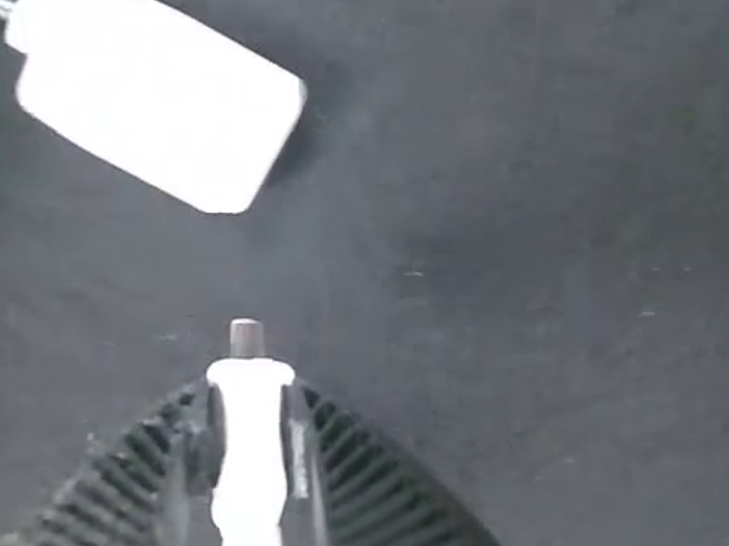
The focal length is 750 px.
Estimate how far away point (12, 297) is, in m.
0.19
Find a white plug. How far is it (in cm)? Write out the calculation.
Location: (131, 78)
Opposite edges: (11, 15), (275, 158)
Size in pixels = √((275 - 11)² + (158 - 15)²) = 300 px
Real size ≈ 6.4 cm
Depth = focal length · real size / size in pixels = 750 · 6.4 / 300 = 16.0 cm
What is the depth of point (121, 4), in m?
0.15
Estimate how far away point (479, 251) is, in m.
0.18
